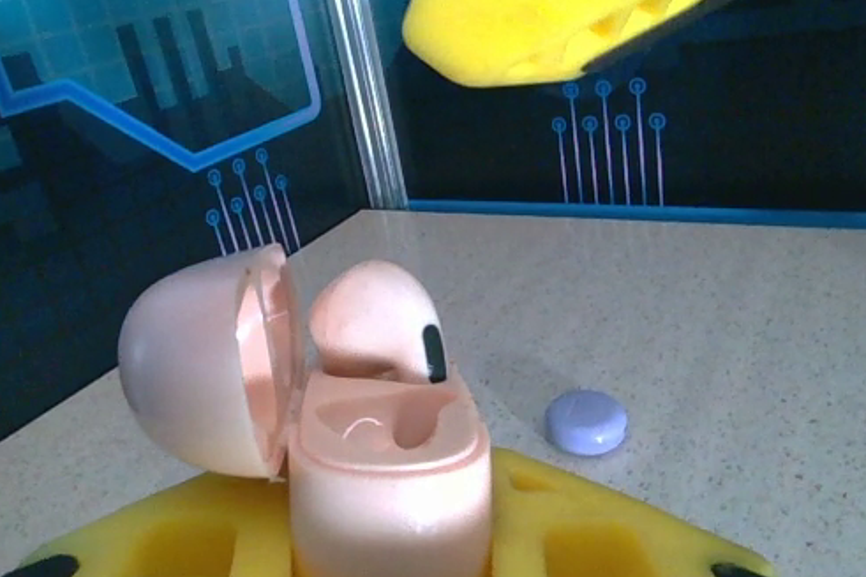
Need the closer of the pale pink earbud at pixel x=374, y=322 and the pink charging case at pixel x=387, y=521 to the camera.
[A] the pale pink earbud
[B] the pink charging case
B
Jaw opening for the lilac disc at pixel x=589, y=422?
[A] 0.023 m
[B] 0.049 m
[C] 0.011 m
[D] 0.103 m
B
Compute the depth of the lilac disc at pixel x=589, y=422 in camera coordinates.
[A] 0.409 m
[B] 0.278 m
A
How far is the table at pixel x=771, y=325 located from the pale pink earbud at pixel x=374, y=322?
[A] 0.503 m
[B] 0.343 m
A
